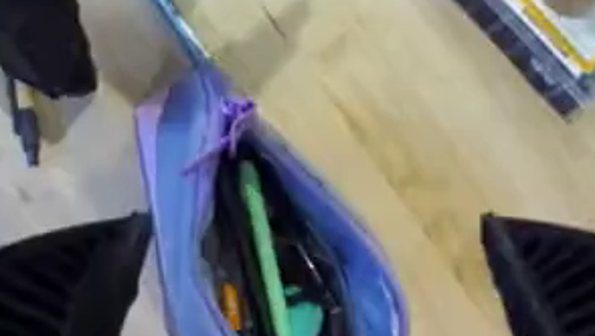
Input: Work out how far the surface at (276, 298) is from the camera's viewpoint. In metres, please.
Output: I'd estimate 0.430 metres.
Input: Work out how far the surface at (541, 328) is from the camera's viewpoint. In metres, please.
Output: I'd estimate 0.138 metres.
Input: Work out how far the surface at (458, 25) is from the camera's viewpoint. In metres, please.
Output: I'd estimate 0.599 metres.
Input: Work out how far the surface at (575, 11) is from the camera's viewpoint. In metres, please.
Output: I'd estimate 0.593 metres.
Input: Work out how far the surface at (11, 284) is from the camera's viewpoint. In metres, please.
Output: I'd estimate 0.146 metres.
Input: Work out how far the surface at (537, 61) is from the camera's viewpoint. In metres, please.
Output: I'd estimate 0.588 metres.
